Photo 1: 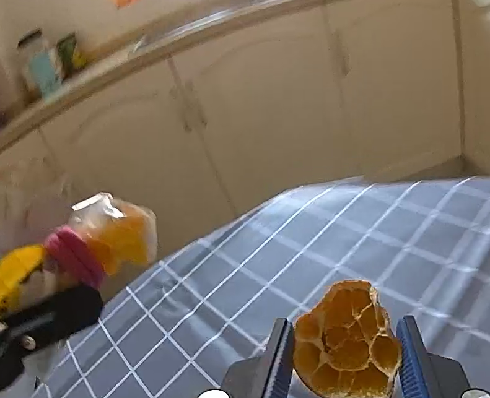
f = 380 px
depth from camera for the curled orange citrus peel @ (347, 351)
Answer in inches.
~4.2in.
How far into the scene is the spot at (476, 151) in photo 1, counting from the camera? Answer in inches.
~46.9in.
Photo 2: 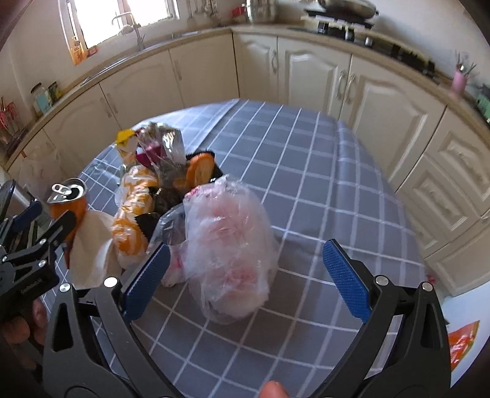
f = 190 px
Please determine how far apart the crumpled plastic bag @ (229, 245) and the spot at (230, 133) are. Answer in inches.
~7.7in.
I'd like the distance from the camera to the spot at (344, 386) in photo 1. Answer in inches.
~4.0in.
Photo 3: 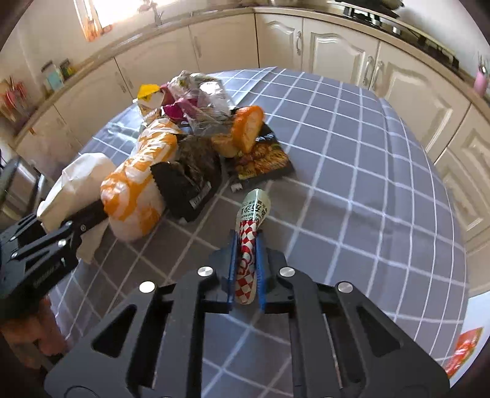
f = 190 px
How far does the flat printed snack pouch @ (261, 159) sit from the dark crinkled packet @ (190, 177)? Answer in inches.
~2.5in.
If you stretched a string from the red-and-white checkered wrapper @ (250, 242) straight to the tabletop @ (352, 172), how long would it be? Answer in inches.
~4.5in.
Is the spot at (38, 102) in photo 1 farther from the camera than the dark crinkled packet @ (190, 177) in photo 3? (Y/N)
Y.
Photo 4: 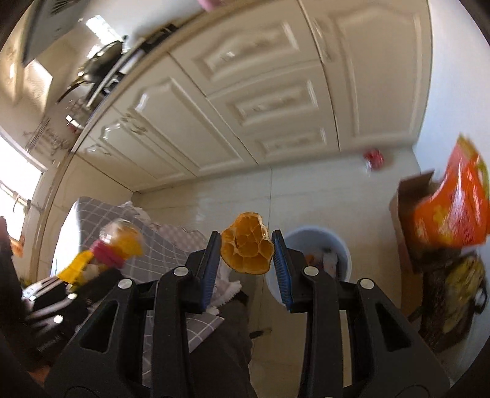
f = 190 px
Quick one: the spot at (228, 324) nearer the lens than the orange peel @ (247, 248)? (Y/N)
N.
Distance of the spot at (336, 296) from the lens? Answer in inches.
~2.4in.
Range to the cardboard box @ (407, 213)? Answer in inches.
~18.3in.
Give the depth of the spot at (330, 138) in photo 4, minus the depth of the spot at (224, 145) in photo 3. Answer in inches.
22.4in.
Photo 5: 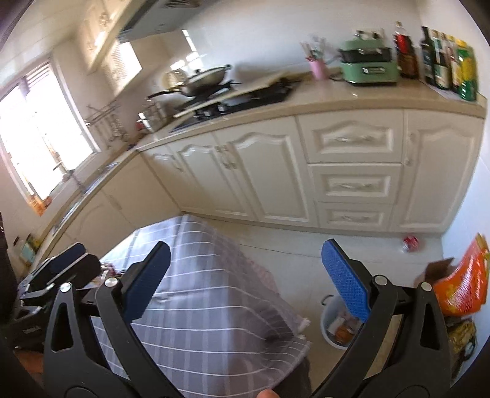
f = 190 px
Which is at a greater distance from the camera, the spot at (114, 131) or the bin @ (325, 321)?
The spot at (114, 131).
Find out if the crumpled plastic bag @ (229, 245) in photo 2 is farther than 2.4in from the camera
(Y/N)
Y.
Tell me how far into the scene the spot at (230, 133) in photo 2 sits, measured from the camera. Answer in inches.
~10.9in.
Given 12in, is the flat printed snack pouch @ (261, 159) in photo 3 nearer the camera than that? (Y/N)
Y.
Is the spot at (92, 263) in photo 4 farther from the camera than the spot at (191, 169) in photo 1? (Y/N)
N.
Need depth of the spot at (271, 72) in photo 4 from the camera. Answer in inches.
~19.5in.
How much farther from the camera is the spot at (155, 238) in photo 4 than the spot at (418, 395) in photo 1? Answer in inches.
14.2in.
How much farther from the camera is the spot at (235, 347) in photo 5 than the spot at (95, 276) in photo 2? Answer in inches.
3.1in.
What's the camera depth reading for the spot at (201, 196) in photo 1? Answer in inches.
~47.8in.
